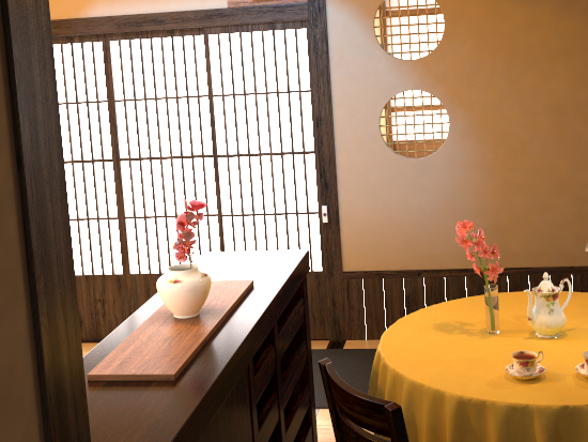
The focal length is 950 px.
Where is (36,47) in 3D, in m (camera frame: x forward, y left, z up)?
(1.93, 0.53, 0.35)

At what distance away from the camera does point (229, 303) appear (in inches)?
136

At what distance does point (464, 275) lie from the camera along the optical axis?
228 inches

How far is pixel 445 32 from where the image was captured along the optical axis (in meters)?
5.51

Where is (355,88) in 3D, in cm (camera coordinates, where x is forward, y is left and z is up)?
(568, -37, 80)

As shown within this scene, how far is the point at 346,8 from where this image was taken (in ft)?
18.3

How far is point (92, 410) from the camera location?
2.64 meters

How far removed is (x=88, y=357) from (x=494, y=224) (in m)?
3.25

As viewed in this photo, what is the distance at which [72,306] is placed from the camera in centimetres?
209

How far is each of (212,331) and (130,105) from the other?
17.2ft

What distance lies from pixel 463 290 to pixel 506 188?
0.68 meters

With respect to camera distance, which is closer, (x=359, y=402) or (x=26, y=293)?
(x=26, y=293)

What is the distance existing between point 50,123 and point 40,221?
208 millimetres

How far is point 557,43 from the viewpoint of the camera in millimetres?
5404

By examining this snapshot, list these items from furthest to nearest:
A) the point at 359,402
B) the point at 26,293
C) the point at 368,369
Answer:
the point at 368,369, the point at 359,402, the point at 26,293

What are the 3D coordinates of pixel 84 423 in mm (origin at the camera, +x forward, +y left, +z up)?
(2148, 458, -440)

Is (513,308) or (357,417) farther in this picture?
(513,308)

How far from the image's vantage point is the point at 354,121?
5.73m

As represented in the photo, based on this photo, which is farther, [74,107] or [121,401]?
[74,107]

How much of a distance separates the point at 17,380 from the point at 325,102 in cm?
404

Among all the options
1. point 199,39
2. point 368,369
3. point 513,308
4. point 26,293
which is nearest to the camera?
point 26,293

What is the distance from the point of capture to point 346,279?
5.94 meters

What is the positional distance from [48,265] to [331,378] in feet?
3.55
